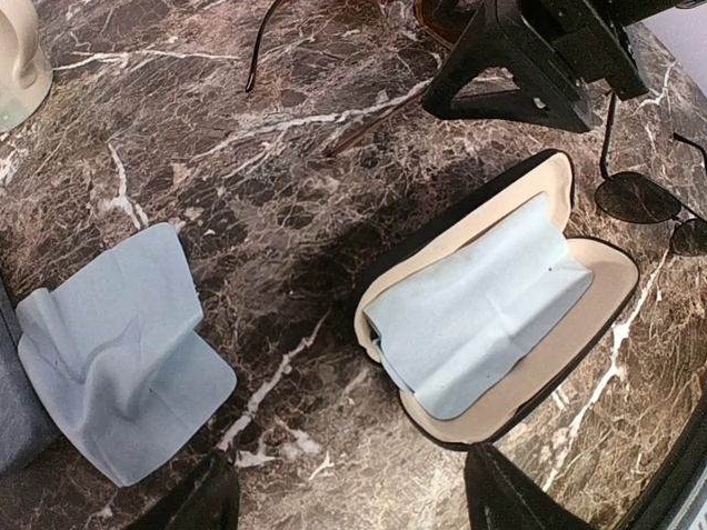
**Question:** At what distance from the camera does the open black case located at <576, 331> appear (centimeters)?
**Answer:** 17.1 centimetres

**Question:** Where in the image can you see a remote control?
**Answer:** I'd need a view that shows the remote control, and this one doesn't.

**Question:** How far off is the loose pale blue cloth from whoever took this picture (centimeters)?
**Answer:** 16.3 centimetres

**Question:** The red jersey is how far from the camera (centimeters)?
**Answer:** This image doesn't seem to have a red jersey in it.

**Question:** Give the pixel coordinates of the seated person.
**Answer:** This photo doesn't show any seated person.

